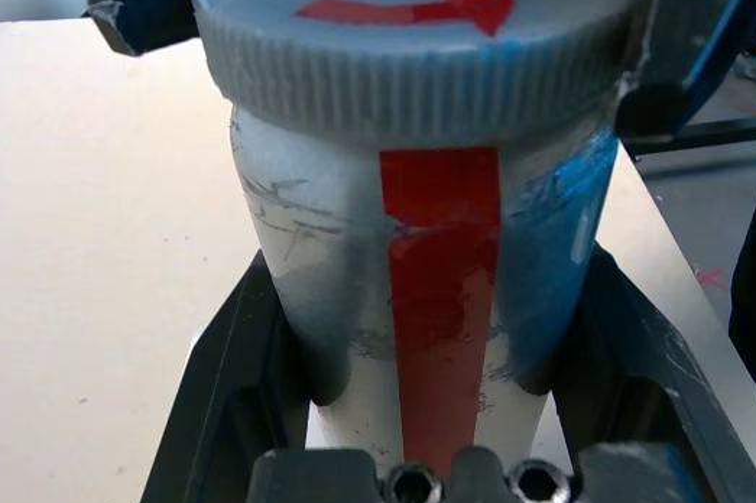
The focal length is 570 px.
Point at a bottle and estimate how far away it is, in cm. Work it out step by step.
Pixel: (411, 279)
Edges: (232, 140), (603, 197)
Size in pixels = sqrt((603 - 232)**2 + (197 - 140)**2) = 375 px
Physical size ~ 4.8 cm
Depth = focal length * physical size / size in pixels = 570 * 4.8 / 375 = 7.3 cm
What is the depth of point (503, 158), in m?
0.06
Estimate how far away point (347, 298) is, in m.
0.07
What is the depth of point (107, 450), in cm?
23.5
